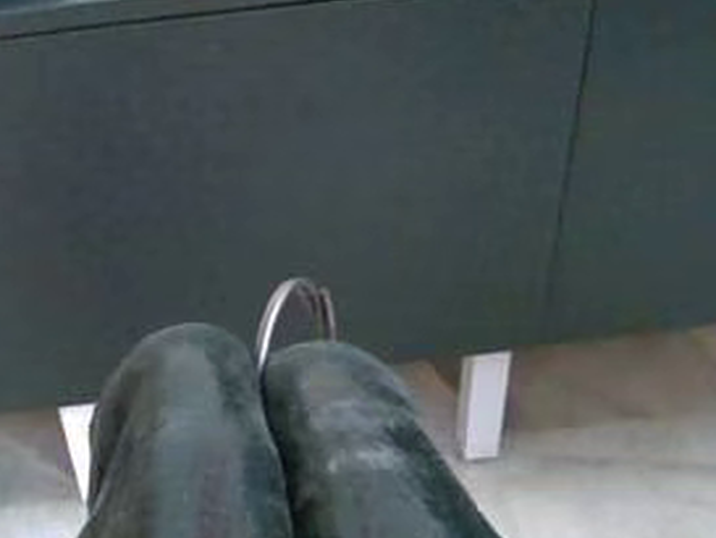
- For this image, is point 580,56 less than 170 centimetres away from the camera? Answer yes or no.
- Yes.
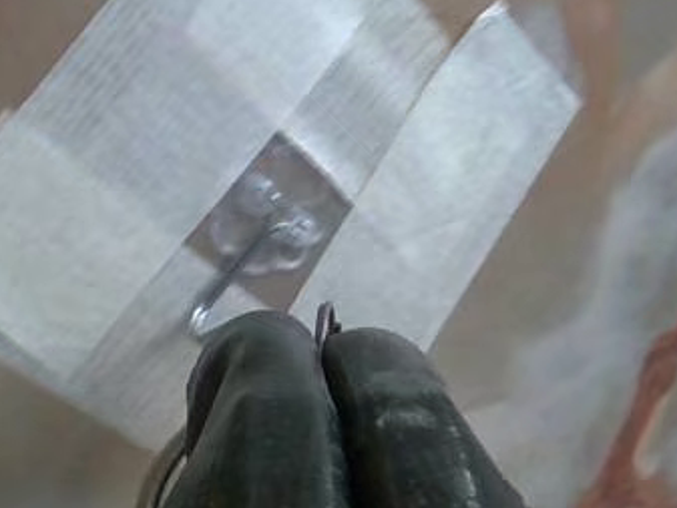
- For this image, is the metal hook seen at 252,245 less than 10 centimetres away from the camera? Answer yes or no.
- No.
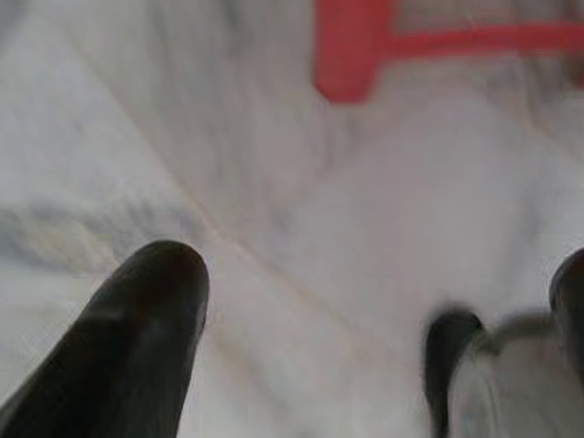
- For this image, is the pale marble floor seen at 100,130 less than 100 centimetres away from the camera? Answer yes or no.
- Yes.
